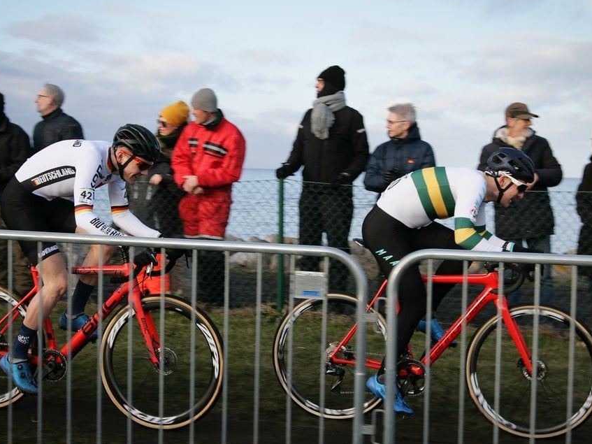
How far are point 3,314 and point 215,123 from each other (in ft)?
11.2

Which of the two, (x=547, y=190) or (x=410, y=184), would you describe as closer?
(x=410, y=184)

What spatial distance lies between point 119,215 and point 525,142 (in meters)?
4.04

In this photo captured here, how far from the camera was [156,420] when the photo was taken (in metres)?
4.99

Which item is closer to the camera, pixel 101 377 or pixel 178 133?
pixel 101 377

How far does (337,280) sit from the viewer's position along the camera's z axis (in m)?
5.40

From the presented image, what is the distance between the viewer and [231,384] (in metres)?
6.21

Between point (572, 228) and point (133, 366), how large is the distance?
4.56m

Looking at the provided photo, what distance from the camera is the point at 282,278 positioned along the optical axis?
7.72 m

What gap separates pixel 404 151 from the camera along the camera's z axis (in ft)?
26.2

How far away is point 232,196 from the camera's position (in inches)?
324

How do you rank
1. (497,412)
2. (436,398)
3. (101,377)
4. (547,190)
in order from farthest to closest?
(547,190) > (436,398) > (101,377) > (497,412)

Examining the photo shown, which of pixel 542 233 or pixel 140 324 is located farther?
pixel 542 233

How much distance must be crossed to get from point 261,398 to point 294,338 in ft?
3.09

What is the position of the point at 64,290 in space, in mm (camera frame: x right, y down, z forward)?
(-1363, 403, 5165)

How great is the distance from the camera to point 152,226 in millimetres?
8363

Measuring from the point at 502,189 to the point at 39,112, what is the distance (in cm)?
504

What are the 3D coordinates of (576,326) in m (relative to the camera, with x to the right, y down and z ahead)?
(1.60, 0.60, 5.02)

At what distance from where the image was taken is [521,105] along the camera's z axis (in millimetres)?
8149

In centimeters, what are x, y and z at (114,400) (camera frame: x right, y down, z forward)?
(-107, 105, 518)

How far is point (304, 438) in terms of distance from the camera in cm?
524

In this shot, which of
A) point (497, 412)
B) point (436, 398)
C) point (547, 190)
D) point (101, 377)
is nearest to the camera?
point (497, 412)

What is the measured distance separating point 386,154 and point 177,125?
2.18 meters
